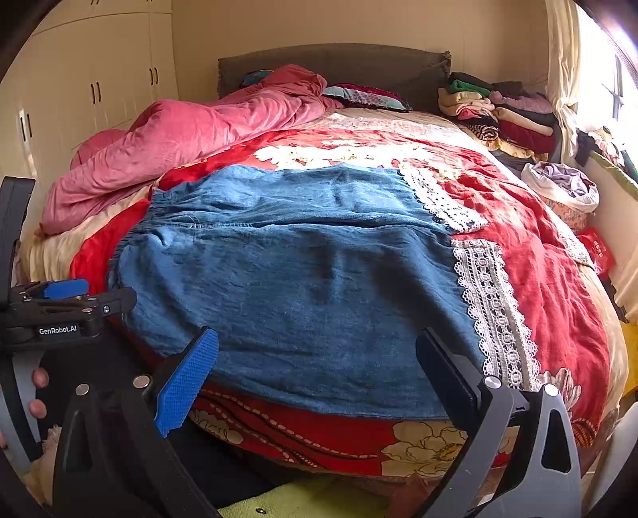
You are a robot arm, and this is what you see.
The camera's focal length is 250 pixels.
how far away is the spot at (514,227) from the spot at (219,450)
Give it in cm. 46.9cm.
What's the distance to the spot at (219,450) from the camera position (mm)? 178mm.
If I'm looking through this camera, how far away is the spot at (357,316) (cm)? 19.7cm.
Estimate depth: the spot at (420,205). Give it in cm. 34.3cm.
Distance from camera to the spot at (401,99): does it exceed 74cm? Yes.
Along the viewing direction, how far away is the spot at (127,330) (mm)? 211mm.
